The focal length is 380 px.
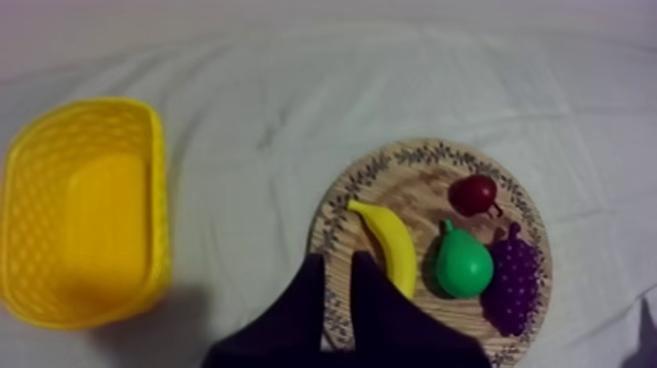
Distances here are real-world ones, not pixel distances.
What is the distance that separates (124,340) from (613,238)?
0.72 meters

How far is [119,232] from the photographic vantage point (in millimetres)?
398

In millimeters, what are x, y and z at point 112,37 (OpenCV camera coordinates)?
(-318, -221, 461)

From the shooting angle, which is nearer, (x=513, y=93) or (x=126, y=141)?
(x=126, y=141)

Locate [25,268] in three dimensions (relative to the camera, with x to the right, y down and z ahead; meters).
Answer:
(-0.319, 0.086, 0.297)

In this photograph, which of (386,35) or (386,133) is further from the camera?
(386,35)

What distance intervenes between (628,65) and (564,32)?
0.24m

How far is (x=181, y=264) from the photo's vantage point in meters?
0.40

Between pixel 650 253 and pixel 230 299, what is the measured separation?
70.3cm

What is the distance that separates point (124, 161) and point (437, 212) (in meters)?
0.40

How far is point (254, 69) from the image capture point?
510mm

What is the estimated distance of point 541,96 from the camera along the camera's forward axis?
577 mm

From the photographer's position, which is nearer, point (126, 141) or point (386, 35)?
point (126, 141)

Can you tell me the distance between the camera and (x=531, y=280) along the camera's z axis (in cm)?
39.4

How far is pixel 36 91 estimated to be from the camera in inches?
17.60

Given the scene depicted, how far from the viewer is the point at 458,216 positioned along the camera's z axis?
18.37 inches

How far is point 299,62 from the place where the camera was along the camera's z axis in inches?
20.64
